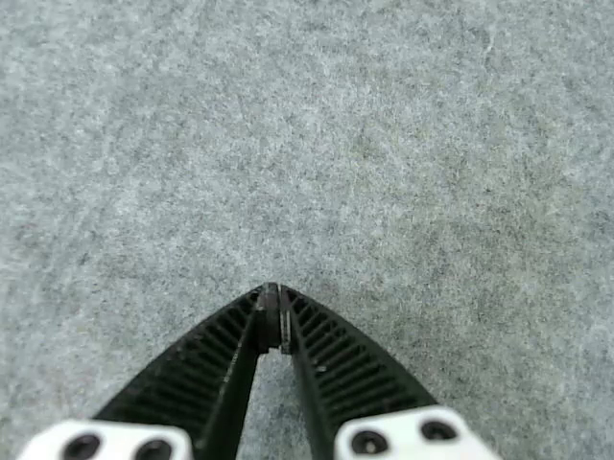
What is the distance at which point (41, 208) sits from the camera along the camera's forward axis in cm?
15.3

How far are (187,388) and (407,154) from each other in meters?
0.121

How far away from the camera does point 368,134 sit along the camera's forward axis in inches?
6.71

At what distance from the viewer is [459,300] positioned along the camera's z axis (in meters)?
0.156

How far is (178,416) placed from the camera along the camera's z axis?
0.262 ft

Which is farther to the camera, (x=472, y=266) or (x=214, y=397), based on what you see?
(x=472, y=266)

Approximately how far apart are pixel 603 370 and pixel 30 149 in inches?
8.60

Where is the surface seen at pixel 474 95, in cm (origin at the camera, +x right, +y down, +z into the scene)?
(7.3, -5.2, 17.9)

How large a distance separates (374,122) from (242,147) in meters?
0.053

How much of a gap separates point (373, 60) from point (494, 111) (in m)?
0.053

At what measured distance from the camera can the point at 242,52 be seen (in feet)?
0.573

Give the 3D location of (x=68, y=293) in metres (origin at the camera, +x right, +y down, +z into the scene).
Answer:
(-0.075, 0.023, 0.146)

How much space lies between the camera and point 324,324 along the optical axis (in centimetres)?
10.6

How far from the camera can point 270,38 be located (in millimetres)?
177

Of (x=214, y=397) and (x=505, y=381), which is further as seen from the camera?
(x=505, y=381)

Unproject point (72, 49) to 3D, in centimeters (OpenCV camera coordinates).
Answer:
(-8.6, -6.7, 16.9)

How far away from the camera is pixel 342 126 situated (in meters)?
0.171

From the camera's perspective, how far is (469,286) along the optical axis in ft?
0.516

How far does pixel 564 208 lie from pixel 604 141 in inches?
1.45

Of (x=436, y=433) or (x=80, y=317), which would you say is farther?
(x=80, y=317)

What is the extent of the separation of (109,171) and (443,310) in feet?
0.423
